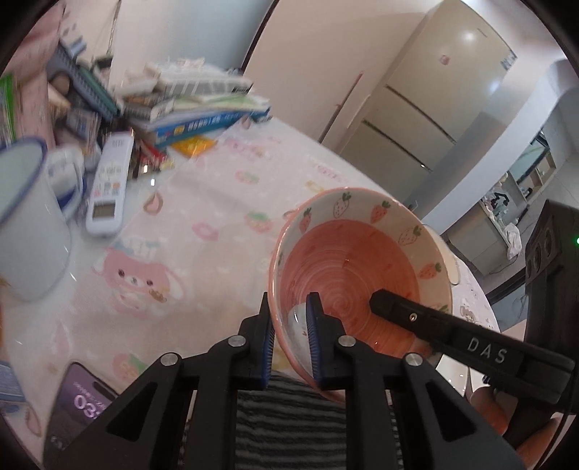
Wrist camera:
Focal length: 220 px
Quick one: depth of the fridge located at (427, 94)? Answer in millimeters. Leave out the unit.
789
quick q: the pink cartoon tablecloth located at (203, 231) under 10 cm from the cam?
no
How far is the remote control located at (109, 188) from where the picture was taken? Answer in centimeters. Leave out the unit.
16
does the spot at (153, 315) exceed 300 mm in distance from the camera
no
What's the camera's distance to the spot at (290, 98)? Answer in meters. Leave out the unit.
1.43
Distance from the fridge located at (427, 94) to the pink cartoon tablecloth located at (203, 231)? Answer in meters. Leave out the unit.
1.24
